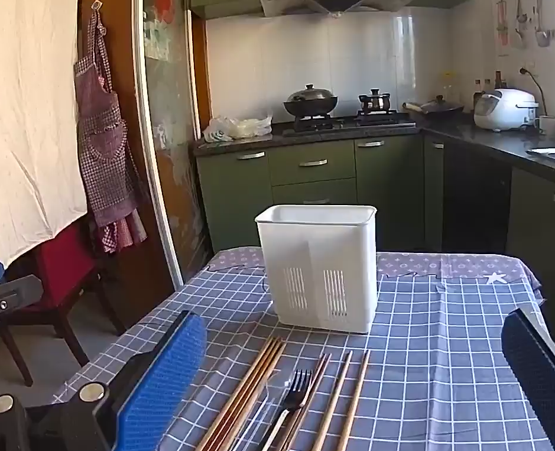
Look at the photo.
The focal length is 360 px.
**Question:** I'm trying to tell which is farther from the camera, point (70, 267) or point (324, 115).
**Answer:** point (324, 115)

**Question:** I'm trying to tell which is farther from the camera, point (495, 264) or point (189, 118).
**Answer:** point (189, 118)

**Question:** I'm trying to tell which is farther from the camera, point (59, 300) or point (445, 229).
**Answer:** point (445, 229)

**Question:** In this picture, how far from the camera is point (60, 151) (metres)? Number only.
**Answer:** 1.19

